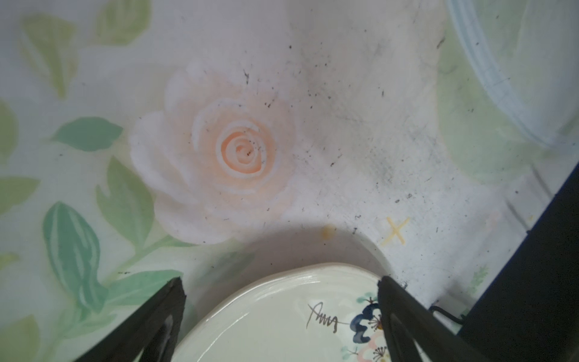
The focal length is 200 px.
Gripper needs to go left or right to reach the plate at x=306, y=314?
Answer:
Right
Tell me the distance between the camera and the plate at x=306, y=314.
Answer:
Around 0.157 meters
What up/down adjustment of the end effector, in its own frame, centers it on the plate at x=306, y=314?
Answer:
0.074 meters down
